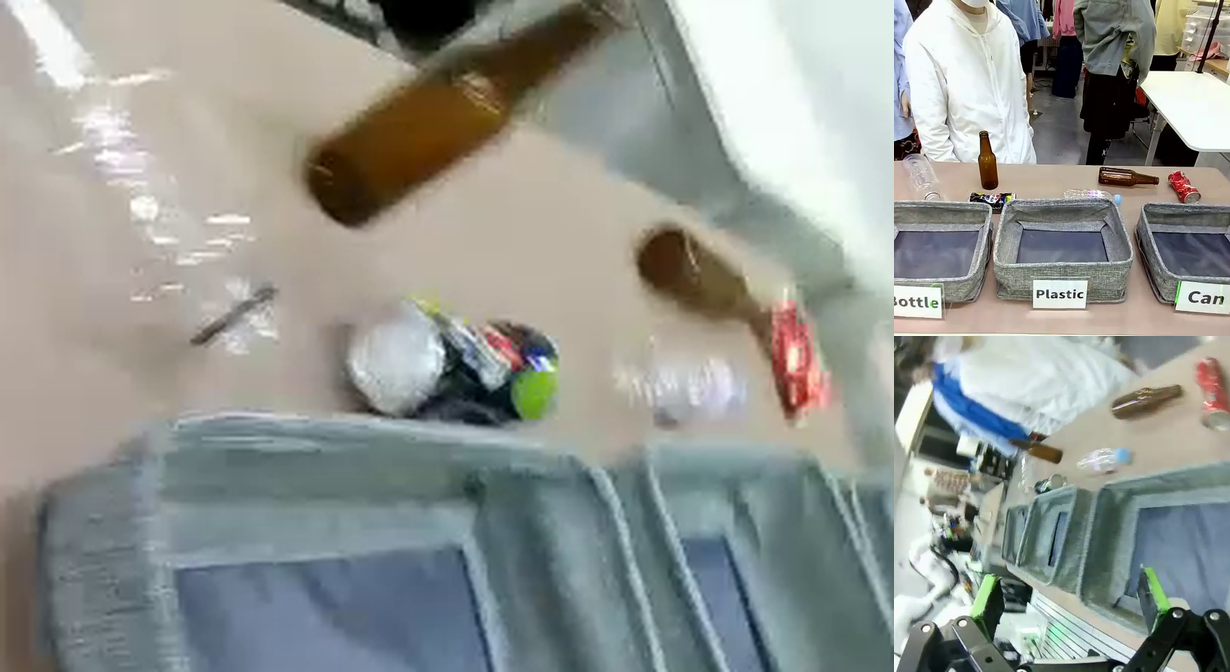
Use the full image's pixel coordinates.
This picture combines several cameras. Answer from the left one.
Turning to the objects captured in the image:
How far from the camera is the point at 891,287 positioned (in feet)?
8.013

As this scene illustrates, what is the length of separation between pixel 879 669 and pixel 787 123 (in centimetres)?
118.7

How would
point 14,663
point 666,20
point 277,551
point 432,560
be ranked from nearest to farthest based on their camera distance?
point 14,663, point 277,551, point 432,560, point 666,20

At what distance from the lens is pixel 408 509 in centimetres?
51.5

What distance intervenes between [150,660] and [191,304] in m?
0.213

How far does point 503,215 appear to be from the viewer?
2.451ft

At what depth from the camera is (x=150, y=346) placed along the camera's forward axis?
44.9 cm

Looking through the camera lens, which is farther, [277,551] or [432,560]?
[432,560]

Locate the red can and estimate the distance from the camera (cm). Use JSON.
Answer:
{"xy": [793, 349], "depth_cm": 108.3}

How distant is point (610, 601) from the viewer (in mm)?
516

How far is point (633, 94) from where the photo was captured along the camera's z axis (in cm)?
183.7

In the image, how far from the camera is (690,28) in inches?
57.93

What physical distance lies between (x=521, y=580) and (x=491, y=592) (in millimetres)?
16

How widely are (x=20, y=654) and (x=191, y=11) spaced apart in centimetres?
36.5

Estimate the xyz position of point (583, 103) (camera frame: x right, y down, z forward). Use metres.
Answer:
(0.237, -0.423, 1.906)

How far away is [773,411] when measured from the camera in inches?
39.82

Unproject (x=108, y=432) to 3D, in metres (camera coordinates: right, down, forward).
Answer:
(-0.135, 0.035, 0.413)

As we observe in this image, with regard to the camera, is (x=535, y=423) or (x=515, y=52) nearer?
(x=515, y=52)

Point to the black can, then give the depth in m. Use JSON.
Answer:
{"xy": [455, 364], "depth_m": 0.533}
